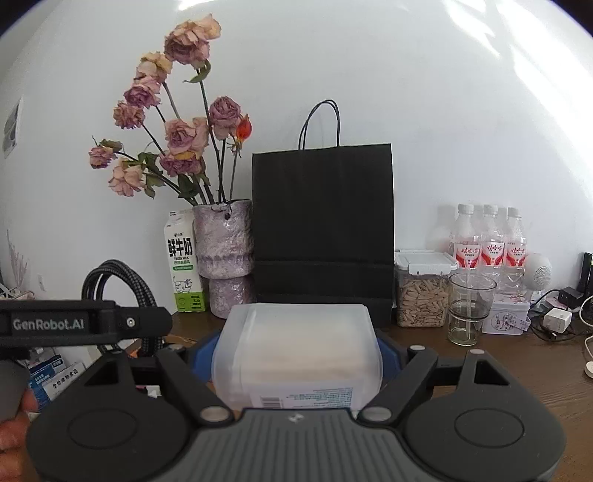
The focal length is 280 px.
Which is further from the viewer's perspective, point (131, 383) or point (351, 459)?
point (131, 383)

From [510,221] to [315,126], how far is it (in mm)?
461

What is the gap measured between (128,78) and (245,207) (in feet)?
2.115

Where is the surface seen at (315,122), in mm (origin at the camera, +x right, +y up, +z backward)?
(38, 302, -515)

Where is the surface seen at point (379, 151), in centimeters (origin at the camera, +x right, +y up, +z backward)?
(13.4, 18.8, -40.4)

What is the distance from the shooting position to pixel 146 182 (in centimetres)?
46.7

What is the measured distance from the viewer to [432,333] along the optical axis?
0.452 m

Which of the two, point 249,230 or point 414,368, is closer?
point 414,368

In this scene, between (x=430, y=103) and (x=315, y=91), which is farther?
(x=315, y=91)

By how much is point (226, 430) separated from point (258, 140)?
0.605 m

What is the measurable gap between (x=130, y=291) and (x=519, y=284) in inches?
42.98

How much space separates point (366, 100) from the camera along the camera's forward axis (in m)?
0.483

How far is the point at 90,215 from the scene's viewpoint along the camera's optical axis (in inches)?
30.12

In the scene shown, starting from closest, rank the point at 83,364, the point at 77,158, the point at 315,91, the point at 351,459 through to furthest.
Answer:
the point at 351,459 < the point at 315,91 < the point at 77,158 < the point at 83,364

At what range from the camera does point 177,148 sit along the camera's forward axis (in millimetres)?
393

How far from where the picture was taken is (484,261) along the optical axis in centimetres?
46.1

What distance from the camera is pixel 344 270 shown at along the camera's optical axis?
0.480 metres

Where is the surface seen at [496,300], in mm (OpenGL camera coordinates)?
(363, -59, -404)

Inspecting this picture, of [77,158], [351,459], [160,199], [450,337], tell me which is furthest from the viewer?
[77,158]

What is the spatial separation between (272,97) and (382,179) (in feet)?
1.066

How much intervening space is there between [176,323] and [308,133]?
49.5cm

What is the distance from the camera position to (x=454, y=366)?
0.079 meters

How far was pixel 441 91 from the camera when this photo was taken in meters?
0.432
